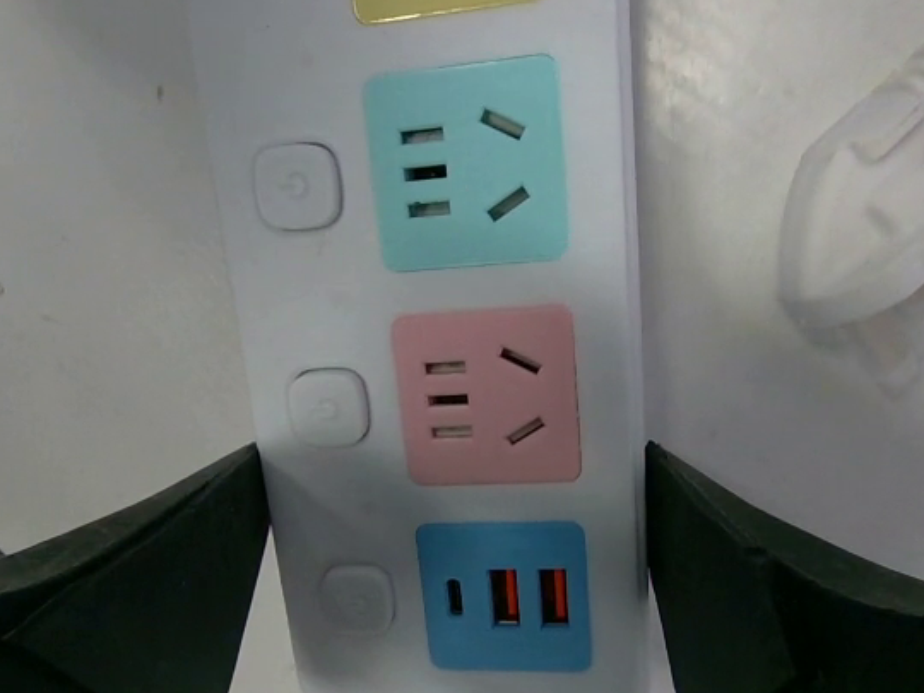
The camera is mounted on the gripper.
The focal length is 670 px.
Operator: quick one: does the white power strip move right or left to get to the white plug?
Robot: right
Operator: i'm wondering: would 2 in forward take the fingertips past the white power strip? (Y/N)
Robot: Y
